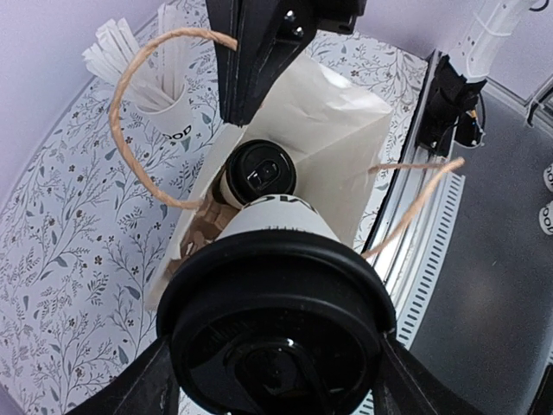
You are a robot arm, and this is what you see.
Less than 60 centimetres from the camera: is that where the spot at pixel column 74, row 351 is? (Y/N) Y
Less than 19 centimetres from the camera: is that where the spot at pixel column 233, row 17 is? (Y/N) Y
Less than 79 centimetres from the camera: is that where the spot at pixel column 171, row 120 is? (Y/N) Y
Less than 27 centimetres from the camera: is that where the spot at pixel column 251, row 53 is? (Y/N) Y
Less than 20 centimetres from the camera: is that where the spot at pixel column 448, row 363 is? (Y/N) N
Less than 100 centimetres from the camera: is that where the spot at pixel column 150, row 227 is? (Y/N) Y
